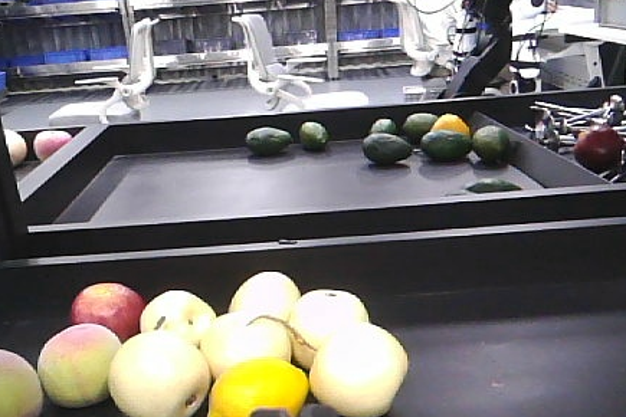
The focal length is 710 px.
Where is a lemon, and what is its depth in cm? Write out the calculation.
Pixel: (259, 383)
Endpoints: (209, 411), (305, 376)
Size in pixels = √((305 - 209)² + (411 - 376)²) = 102 px
Physical size ≈ 8.6 cm
Depth = focal length · physical size / size in pixels = 710 · 8.6 / 102 = 59.9 cm
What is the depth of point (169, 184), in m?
1.349
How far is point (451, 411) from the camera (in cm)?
61.3
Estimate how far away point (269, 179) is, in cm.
133.5
